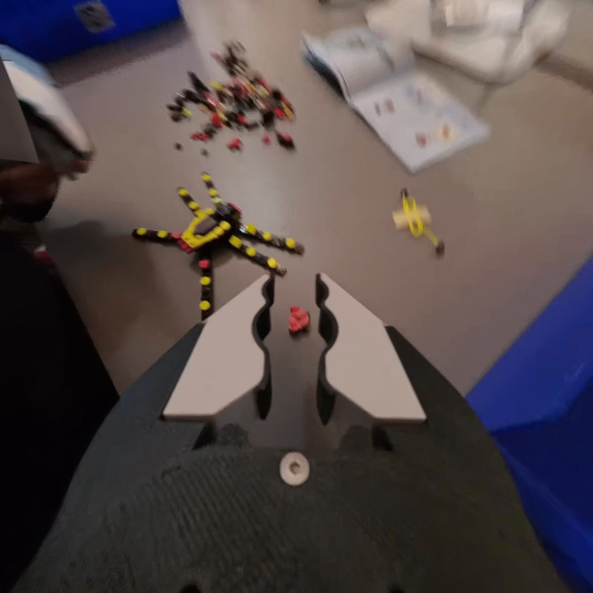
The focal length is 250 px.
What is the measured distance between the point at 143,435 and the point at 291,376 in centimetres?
14.3

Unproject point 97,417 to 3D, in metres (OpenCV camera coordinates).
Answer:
(-0.157, 0.095, 0.197)

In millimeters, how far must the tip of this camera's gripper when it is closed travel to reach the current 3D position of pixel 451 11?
472

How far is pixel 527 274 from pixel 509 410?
0.519 feet

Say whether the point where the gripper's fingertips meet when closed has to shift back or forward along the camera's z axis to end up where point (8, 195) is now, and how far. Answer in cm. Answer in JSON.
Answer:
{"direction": "forward", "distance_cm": 5.5}

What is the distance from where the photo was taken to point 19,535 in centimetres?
14.4

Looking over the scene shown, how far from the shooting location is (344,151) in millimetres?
280

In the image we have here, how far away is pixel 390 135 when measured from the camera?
11.04 inches

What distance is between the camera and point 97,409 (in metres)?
0.20

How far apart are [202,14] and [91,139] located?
31.1 centimetres

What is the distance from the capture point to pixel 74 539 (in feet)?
0.14

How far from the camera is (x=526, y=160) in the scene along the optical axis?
0.26m

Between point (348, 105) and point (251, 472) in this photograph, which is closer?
point (251, 472)

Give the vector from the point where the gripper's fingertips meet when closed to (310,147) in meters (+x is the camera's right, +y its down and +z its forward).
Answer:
(0.016, -0.157, 0.134)

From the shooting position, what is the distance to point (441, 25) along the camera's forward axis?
1.110ft

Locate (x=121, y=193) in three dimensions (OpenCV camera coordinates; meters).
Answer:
(-0.199, -0.117, 0.283)

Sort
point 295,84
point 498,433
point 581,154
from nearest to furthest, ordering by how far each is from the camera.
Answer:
point 498,433 → point 581,154 → point 295,84

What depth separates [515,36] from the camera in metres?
0.32

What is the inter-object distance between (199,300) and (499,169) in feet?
1.07

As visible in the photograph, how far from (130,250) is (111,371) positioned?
0.12 metres

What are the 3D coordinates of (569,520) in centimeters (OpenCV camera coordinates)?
(12.3, 10.2, 11.3)

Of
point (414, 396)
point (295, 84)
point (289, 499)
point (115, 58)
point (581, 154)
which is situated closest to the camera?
point (289, 499)

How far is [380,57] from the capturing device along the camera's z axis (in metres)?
0.30

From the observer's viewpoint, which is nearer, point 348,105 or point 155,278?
point 155,278

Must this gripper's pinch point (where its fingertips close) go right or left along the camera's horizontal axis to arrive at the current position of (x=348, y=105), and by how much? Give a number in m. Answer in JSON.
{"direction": "right", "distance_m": 0.064}

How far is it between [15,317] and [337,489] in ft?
0.82
